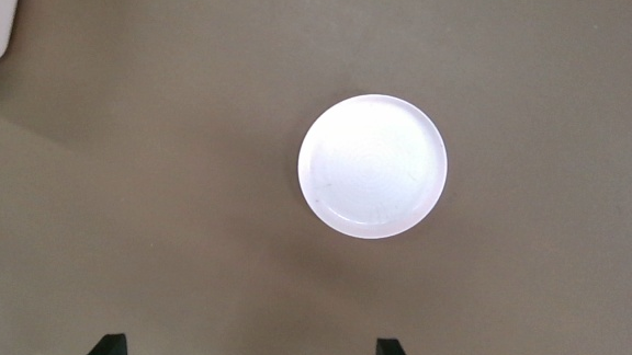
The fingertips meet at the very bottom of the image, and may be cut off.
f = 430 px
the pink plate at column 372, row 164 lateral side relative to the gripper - Right
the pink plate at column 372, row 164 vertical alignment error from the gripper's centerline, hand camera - 5.2cm up
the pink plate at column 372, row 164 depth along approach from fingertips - 39.2cm
